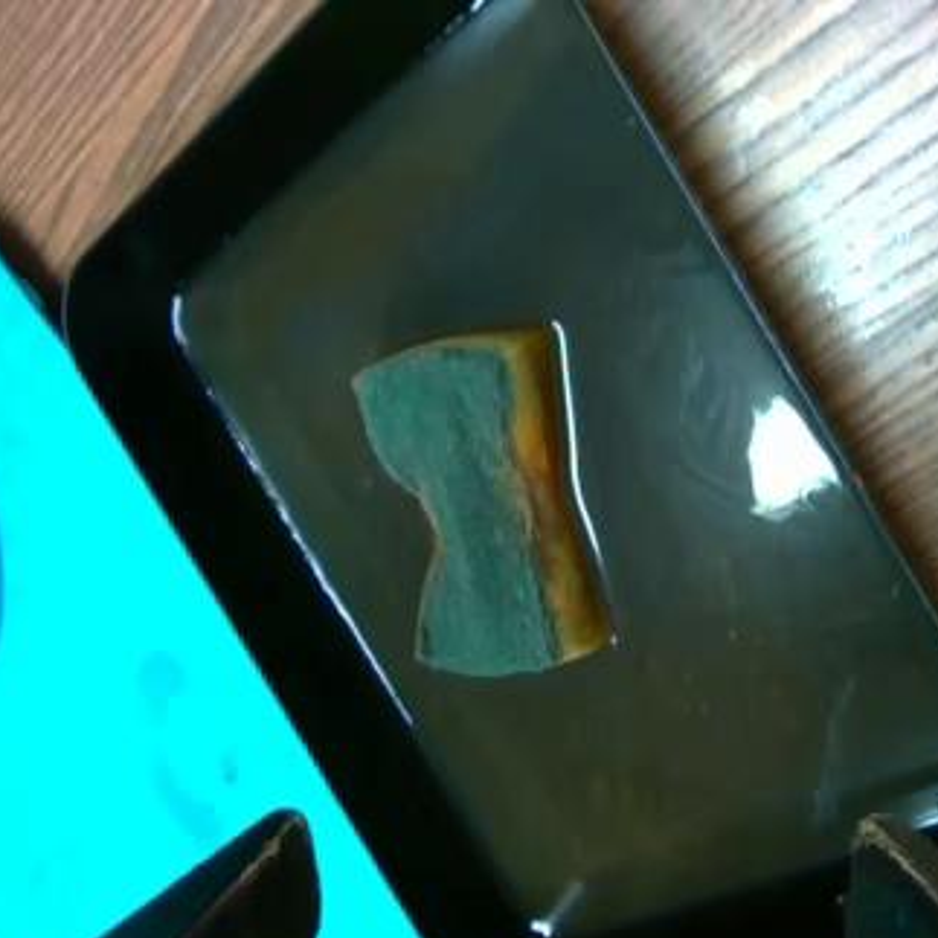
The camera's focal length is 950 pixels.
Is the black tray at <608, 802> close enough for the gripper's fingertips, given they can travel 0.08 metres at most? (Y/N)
N
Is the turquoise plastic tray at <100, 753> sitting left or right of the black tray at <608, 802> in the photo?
left
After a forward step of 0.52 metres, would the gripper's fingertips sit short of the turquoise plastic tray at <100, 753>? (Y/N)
N
